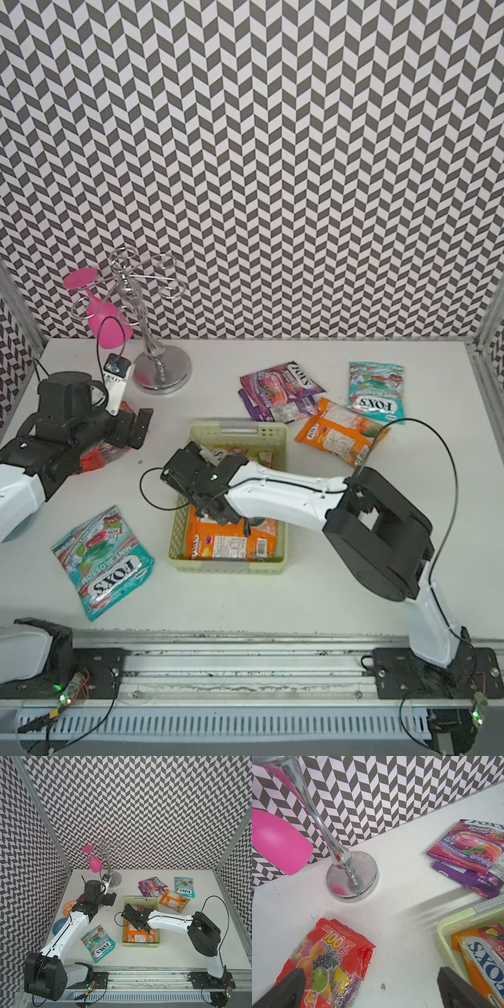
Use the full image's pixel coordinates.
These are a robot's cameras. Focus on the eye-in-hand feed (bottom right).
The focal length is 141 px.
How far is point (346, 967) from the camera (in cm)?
25.9
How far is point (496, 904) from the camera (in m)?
0.224
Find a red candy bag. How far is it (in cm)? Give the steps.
Location: (336, 952)
Edges: (293, 950), (360, 987)
Size in pixels = sqrt((360 - 293)^2 + (987 - 950)^2) = 77 px
Physical size: about 16.1 cm
Distance from the camera = focal length * physical size / size in pixels = 141 * 16.1 / 77 = 29.5 cm
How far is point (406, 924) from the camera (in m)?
0.326
